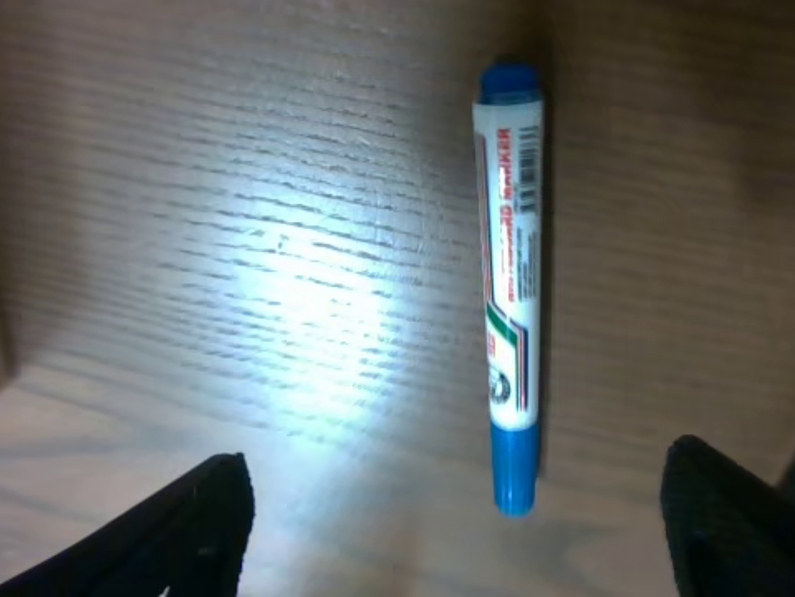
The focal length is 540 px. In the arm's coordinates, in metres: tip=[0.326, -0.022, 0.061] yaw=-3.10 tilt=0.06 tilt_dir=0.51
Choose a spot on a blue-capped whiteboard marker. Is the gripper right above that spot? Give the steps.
Blue-capped whiteboard marker: at (509, 108)
Going straight down, the gripper lands at: (455, 304)
Gap right in the image ≈ 0.012 m
Gap up in the image ≈ 0.058 m
Image right, in the arm's axes = (cos(yaw), sin(yaw)) = (cos(-3.10), sin(-3.10)) = (-0.999, -0.042)
Image up, in the arm's axes = (-sin(yaw), cos(yaw)) = (0.042, -0.999)
Move = gap right × image right + gap up × image up = 0.012 × (-0.999, -0.042) + 0.058 × (0.042, -0.999) = (-0.010, -0.058) m
New position = tip + move = (0.326, -0.022) + (-0.010, -0.058) = (0.316, -0.080) m
Length of the move = √((-0.010)² + (-0.058)²) = 0.059 m
Lined up (within 0.02 m)? 0.059 ≥ 0.02, so no
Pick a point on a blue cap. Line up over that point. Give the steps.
Blue cap: at (514, 445)
Going straight down, the gripper lands at: (455, 304)
Gap right in the image ≈ 0.019 m
Gap up in the image ≈ -0.041 m
Image right, in the arm's axes = (cos(yaw), sin(yaw)) = (cos(-3.10), sin(-3.10)) = (-0.999, -0.042)
Image up, in the arm's axes = (-sin(yaw), cos(yaw)) = (0.042, -0.999)
Move = gap right × image right + gap up × image up = 0.019 × (-0.999, -0.042) + (-0.041) × (0.042, -0.999) = (-0.021, 0.040) m
New position = tip + move = (0.326, -0.022) + (-0.021, 0.040) = (0.305, 0.018) m
Length of the move = √((-0.021)² + 0.040²) = 0.045 m
Lined up before moving (within 0.02 m)? 0.045 ≥ 0.02, so no
